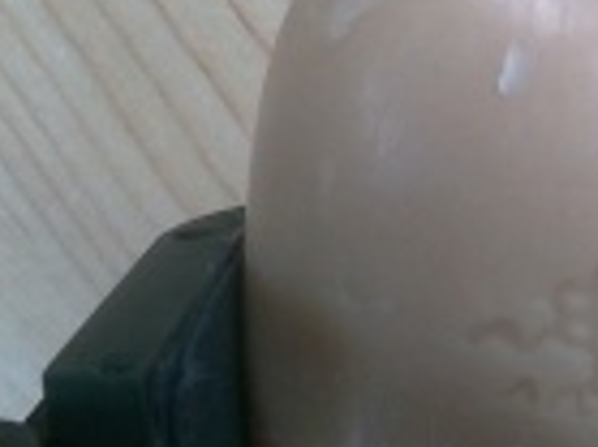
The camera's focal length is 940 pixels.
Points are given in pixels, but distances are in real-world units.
dist pixel (x=268, y=36) to pixel (x=49, y=49): 3.3 centimeters
pixel (x=397, y=225) distance from viewpoint: 7.4 centimeters
distant one of pixel (x=66, y=260), pixel (x=208, y=431): pixel (x=66, y=260)
